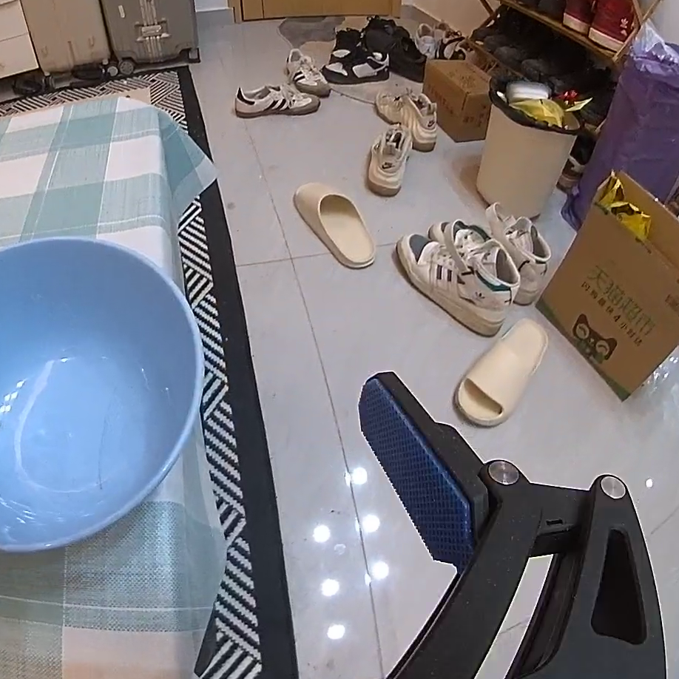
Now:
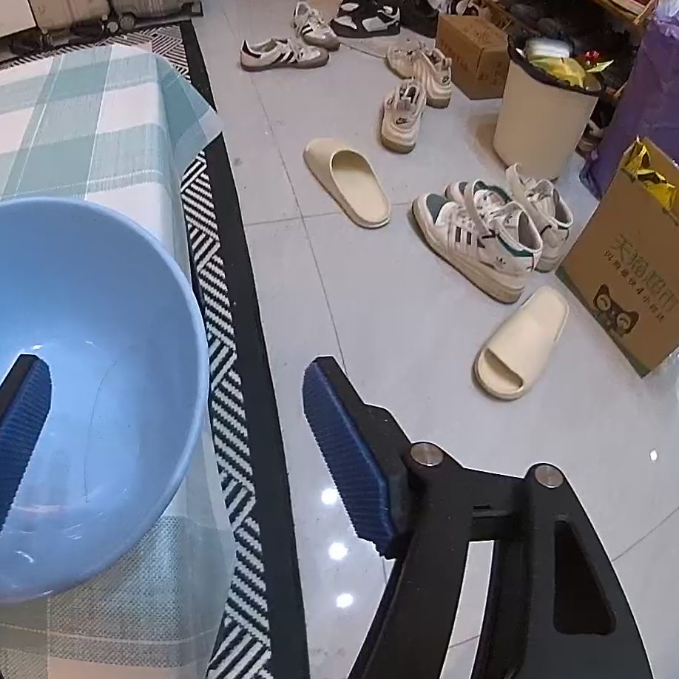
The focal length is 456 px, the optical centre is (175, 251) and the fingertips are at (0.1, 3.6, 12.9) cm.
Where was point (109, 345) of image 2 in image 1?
[121, 357]
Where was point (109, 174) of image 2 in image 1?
[117, 218]
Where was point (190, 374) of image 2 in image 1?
[189, 389]
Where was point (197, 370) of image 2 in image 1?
[195, 386]
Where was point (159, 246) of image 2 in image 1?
[168, 278]
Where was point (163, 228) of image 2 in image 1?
[165, 267]
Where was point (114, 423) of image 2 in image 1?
[125, 422]
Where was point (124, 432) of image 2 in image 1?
[133, 432]
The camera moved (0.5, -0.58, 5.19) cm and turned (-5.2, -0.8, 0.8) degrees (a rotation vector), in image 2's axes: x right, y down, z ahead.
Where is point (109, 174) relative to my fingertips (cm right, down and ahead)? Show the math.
Same point in image 1: (117, 218)
Lens distortion: too large to triangulate
Estimated depth ≈ 35.2 cm
Right of the camera = (x - centre x) * depth / focal length = (109 - 175) * 35.2 / 456 = -5.1 cm
Down from the camera = (y - centre y) * depth / focal length = (174 - 251) * 35.2 / 456 = -5.9 cm
From the fingertips = (right, down, depth) - fingertips = (-5.1, -5.9, 35.2) - (0.1, 3.6, 12.9) = (-5.2, -9.5, 22.3) cm
Is that point where the fingertips would close? no
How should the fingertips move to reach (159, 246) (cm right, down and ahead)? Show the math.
Same point in image 1: (168, 278)
Lens distortion: too large to triangulate
Estimated depth ≈ 18.2 cm
Right of the camera = (x - centre x) * depth / focal length = (159 - 175) * 18.2 / 456 = -0.6 cm
Down from the camera = (y - centre y) * depth / focal length = (246 - 251) * 18.2 / 456 = -0.2 cm
From the fingertips = (right, down, depth) - fingertips = (-0.6, -0.2, 18.2) - (0.1, 3.6, 12.9) = (-0.7, -3.8, 5.3) cm
Is that point where the fingertips would close? no
